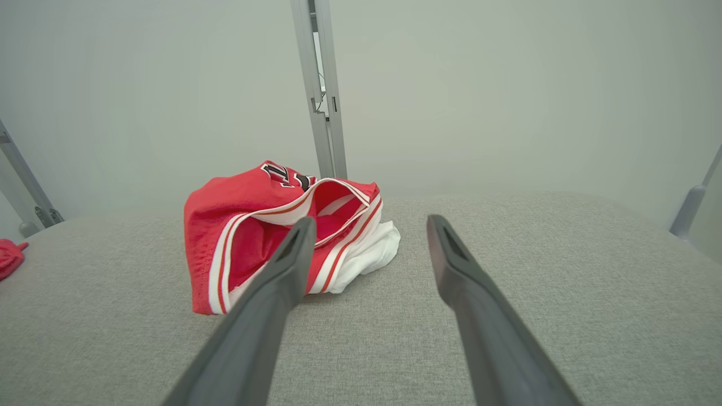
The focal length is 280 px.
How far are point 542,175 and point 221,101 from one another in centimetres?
84.1

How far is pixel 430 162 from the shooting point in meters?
0.72

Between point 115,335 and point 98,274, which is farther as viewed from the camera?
point 98,274

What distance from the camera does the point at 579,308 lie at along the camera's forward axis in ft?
0.80

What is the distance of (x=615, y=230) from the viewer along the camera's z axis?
13.68 inches

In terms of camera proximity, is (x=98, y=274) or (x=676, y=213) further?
(x=676, y=213)

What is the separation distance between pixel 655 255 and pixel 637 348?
15.8 cm

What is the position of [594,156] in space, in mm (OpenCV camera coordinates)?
(580, -113, 678)

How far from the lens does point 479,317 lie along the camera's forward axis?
0.07 m

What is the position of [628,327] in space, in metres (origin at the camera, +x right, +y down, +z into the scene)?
(0.225, 0.106, 0.225)

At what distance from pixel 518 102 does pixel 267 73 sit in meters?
0.59

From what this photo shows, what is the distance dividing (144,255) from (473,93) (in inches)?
27.22

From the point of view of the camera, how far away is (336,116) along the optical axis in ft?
2.27

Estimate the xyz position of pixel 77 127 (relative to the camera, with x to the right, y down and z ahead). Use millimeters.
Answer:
(-811, -214, 762)

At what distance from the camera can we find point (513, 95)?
63.3 centimetres

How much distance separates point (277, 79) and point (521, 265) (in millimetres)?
634

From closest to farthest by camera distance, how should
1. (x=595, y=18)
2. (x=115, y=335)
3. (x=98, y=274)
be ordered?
(x=115, y=335)
(x=98, y=274)
(x=595, y=18)

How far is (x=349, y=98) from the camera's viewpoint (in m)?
0.67

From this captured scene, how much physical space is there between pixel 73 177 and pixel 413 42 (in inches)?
42.71

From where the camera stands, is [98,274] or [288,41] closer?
[98,274]

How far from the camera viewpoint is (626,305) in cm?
24.5

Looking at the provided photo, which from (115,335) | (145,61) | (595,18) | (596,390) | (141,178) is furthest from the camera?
(141,178)

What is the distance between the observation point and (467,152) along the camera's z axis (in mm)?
704
